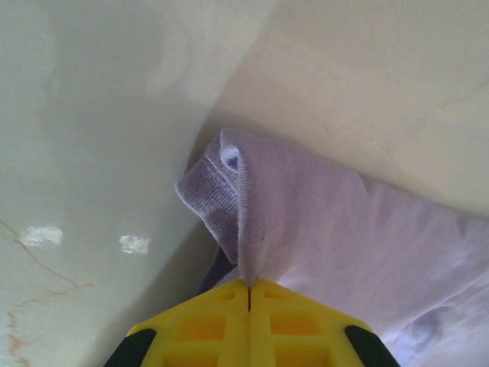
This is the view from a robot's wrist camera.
What's the along-axis gap between the gripper tips and the lavender cloth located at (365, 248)?
[1] 25 millimeters [2] 43 millimeters [3] 15 millimeters [4] 72 millimeters
-> 4
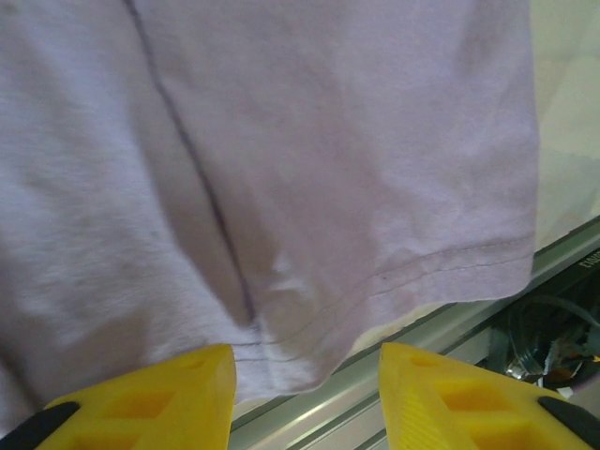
What's the along-axis gap between the gripper tips and the cloth located at (263, 177)?
[1] 21 millimeters [2] 39 millimeters [3] 11 millimeters [4] 73 millimeters
-> 1
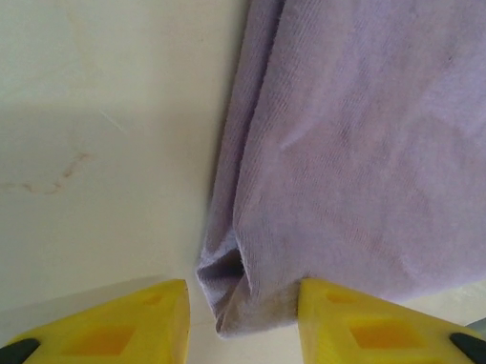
What's the along-axis gap between the gripper tips and the lavender cloth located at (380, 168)?
[1] 27 millimeters [2] 54 millimeters
-> 1
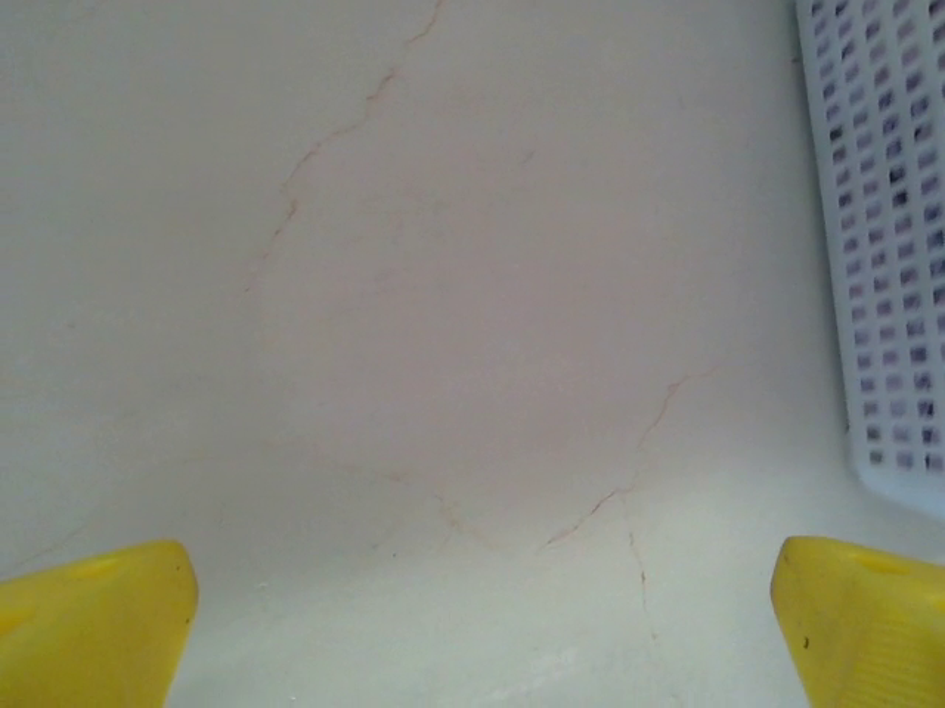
What's the along-axis gap between the gripper tips and the white perforated basket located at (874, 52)?
[1] 1626 millimeters [2] 408 millimeters [3] 204 millimeters [4] 814 millimeters
-> 3
